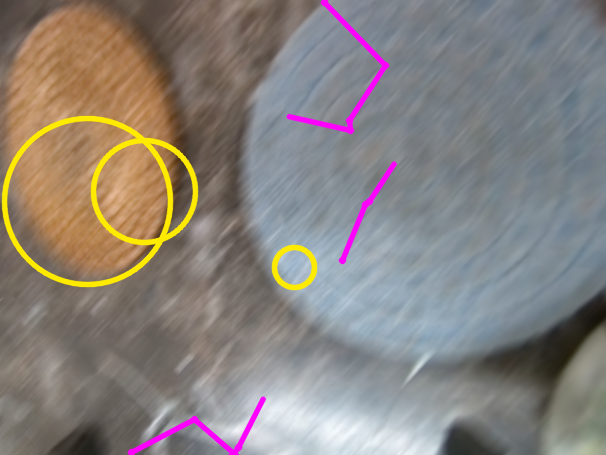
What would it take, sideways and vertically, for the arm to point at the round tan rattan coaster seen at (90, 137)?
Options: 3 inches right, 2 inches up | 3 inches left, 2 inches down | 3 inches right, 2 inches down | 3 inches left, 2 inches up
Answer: 3 inches left, 2 inches up
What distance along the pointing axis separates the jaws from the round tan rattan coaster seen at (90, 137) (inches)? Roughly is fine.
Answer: 4 inches
